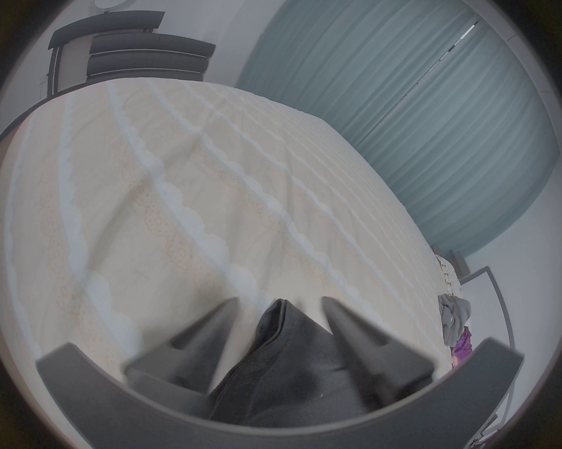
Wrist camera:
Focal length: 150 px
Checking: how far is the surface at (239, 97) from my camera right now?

33.1 cm

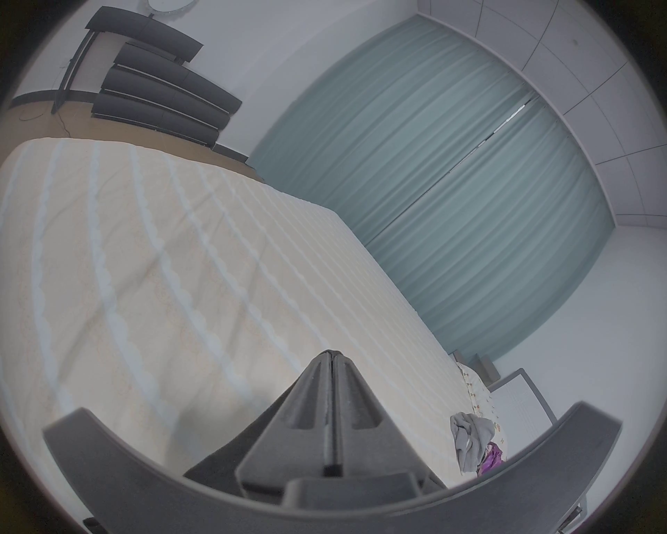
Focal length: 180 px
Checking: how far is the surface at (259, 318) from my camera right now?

23.3 cm

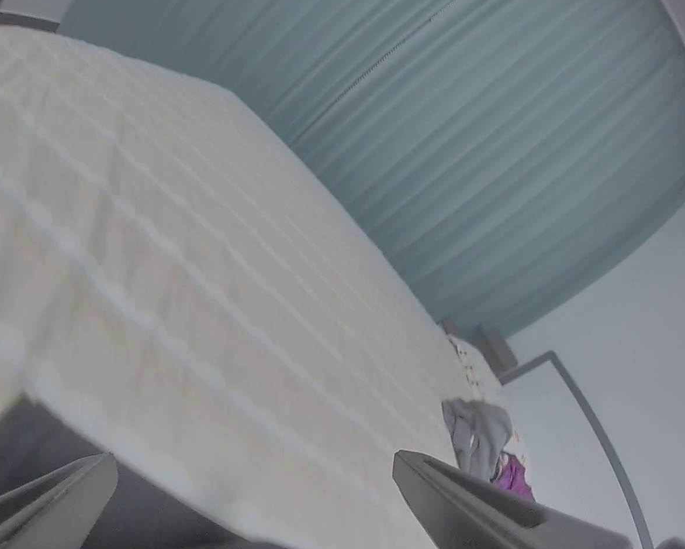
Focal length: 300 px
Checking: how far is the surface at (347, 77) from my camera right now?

129.8 cm

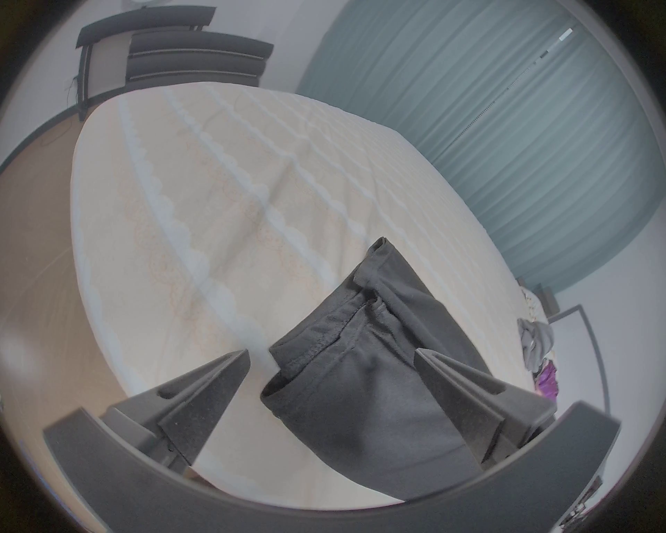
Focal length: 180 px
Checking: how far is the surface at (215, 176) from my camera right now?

13.7 cm

